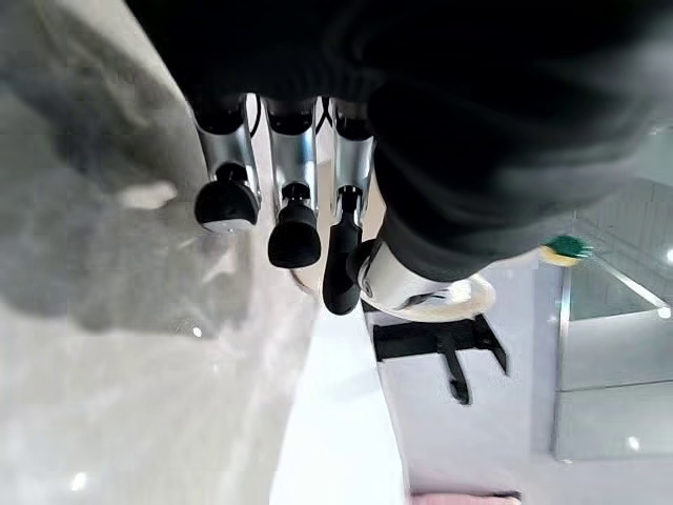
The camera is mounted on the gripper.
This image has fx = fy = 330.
Q: What's the distance to the point at (81, 21) from the camera position?
A: roughly 3.2 in
Q: I want the one farther from the camera, the point at (153, 68) or the point at (79, 410).
A: the point at (153, 68)
Q: Which is closer to where the photo was taken from, the point at (95, 377) or the point at (225, 457)?
A: the point at (95, 377)
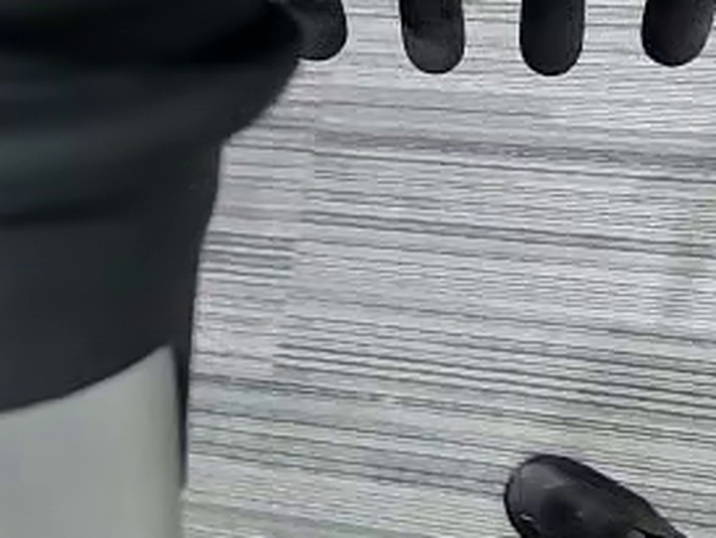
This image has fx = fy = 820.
Q: What's the distance to the point at (523, 140) from the camera position?
A: roughly 24.7 in
Q: I want the one farther from the camera, the point at (510, 310) or the point at (318, 30).
A: the point at (510, 310)
Q: Which is closer to where the photo was taken from, the point at (203, 457) or the point at (114, 363)?
A: the point at (114, 363)
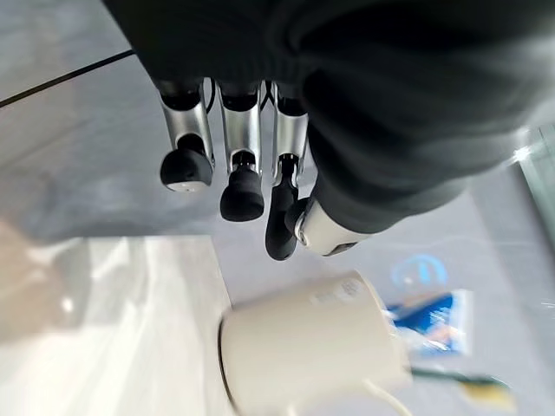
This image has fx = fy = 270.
Q: What's the distance to the point at (477, 144) from the camera position?
A: roughly 2.1 in
Q: I want the one farther from the camera, the point at (173, 276) or the point at (235, 116).
A: the point at (173, 276)
Q: Which is closer to where the photo was taken from, the point at (11, 206) or the point at (75, 375)?
A: the point at (75, 375)
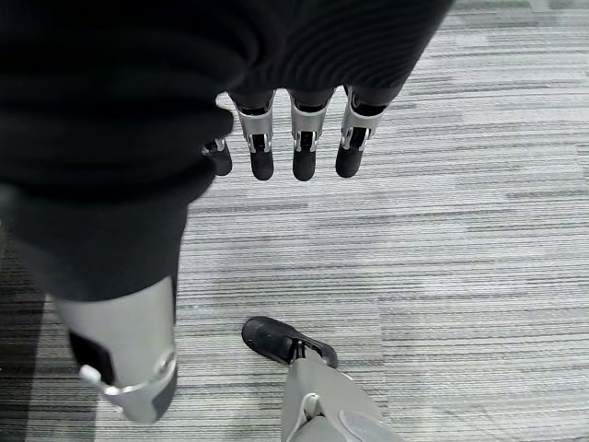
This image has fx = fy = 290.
Q: What's the distance to the point at (356, 160) from the camera position?
A: roughly 7.0 in
